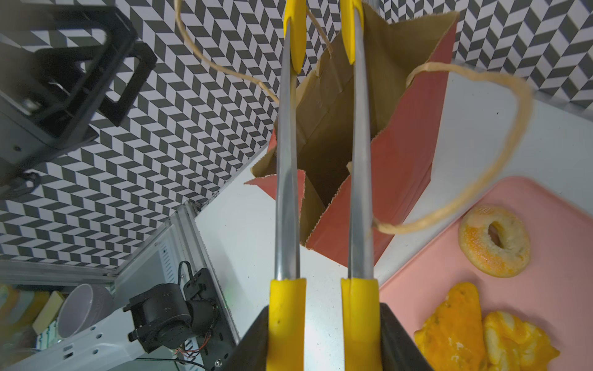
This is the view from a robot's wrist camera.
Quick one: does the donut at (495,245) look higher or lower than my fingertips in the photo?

higher

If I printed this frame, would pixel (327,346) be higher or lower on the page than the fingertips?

lower

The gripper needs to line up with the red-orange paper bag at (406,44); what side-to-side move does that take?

right 3.4 inches

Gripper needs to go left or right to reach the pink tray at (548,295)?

right

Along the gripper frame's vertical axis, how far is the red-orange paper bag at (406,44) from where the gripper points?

up 4.6 inches

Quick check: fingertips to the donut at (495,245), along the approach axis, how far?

6.9 inches

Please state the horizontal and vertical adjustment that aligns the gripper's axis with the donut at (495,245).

right 10.3 inches, then down 4.3 inches

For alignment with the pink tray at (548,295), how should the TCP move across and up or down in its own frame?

right 12.6 inches, then down 6.0 inches

